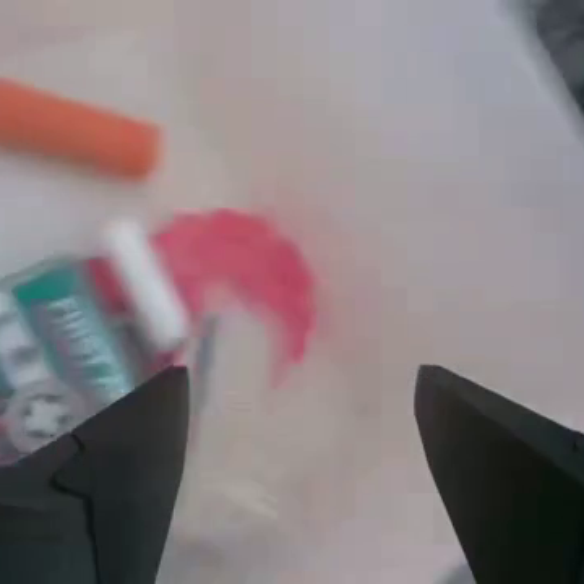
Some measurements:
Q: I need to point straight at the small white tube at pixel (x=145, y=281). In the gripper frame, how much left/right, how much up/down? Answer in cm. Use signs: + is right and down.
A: [-7.1, 4.1]
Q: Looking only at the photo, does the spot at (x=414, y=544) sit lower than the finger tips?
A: yes
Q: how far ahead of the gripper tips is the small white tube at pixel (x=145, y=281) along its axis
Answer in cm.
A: 18.4
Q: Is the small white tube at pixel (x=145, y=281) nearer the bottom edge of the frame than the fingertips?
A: no
